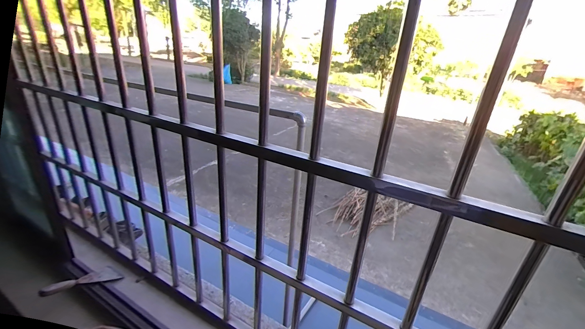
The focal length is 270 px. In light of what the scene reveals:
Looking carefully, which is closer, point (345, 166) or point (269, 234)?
point (345, 166)

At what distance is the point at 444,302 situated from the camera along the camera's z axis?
2.092 m

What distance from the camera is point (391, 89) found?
1.210 ft

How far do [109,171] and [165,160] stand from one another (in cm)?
30.3

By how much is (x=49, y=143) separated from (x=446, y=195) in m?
1.377

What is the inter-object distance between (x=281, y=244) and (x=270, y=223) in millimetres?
337

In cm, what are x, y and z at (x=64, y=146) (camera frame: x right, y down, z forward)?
(-89.3, -7.2, 105.0)

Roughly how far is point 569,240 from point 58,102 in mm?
1212

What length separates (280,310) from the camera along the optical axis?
4.095ft

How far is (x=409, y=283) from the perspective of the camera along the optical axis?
2182 mm

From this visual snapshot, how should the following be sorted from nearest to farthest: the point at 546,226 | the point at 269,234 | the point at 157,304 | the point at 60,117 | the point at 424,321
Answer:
the point at 546,226 < the point at 157,304 < the point at 60,117 < the point at 424,321 < the point at 269,234

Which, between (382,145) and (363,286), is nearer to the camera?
(382,145)

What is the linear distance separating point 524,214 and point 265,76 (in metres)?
0.422

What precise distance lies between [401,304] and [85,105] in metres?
2.330

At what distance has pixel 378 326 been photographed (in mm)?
508

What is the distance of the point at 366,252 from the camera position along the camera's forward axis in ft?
8.003

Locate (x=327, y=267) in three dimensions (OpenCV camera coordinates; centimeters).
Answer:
(28.4, 84.0, 218.7)

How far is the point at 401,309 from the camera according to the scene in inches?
81.37

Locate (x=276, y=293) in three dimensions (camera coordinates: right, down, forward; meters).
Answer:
(-0.074, 0.612, 1.268)

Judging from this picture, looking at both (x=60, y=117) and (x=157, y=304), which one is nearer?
(x=157, y=304)

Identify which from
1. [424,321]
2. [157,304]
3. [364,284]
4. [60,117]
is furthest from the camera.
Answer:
[364,284]

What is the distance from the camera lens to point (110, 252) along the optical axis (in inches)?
38.72

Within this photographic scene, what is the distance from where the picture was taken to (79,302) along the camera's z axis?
737mm
